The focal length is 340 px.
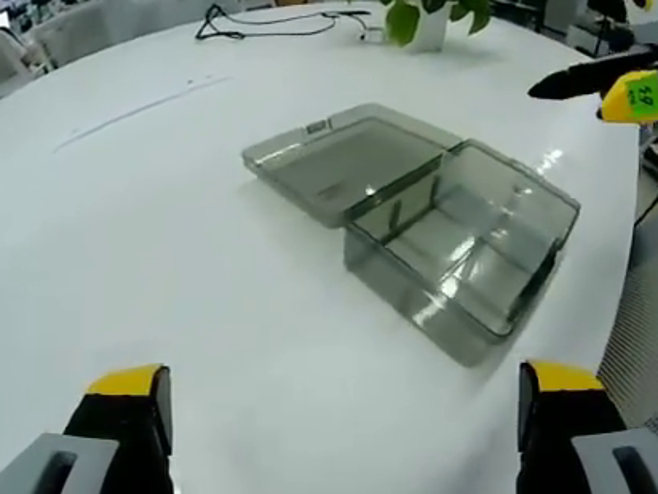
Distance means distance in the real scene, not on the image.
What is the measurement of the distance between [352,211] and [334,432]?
0.13 meters

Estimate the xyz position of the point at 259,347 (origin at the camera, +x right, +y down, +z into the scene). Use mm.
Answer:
(-40, 58, 187)

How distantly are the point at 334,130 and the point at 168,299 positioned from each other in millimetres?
208

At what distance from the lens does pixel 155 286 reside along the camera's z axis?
8.23 inches

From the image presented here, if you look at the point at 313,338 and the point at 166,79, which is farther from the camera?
the point at 166,79

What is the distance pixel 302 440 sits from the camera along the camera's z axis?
15.2 centimetres

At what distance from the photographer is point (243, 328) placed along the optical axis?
19.4 cm

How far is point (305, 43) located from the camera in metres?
0.60

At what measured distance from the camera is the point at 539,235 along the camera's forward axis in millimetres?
251

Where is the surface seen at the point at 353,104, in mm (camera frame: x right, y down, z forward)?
(31, -180, 400)

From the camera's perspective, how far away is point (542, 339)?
0.19m

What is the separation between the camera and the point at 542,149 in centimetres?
36.1

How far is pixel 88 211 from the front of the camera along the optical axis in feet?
0.83

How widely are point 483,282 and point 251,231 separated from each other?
0.567 ft

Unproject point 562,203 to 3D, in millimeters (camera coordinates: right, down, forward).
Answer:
(186, -31, 220)

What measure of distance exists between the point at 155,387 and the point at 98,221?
22.8 centimetres

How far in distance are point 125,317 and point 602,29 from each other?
5.53 metres

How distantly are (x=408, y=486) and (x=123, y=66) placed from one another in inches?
31.88

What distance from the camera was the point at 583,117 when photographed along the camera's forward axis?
0.47m

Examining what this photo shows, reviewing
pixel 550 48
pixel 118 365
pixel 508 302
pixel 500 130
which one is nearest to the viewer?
pixel 118 365

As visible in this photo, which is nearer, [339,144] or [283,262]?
[283,262]

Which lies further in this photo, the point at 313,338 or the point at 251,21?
the point at 251,21

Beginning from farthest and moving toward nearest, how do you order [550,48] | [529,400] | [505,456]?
[550,48], [505,456], [529,400]
